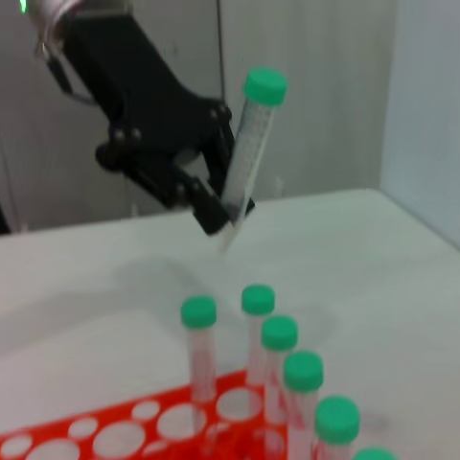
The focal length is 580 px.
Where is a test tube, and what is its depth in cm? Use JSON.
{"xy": [303, 368], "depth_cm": 29.2}
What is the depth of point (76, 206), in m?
1.847
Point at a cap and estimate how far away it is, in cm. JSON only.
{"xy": [337, 416], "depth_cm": 26.2}
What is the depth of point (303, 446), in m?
0.315
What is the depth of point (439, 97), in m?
0.661
